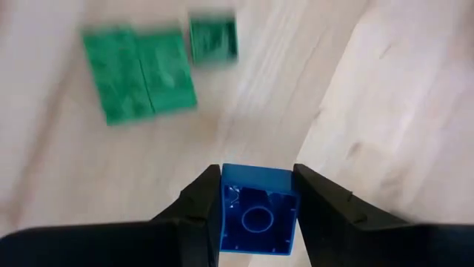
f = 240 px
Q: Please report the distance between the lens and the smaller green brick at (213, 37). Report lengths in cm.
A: ~16.7 centimeters
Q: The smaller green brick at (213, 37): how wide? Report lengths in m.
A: ~0.032 meters
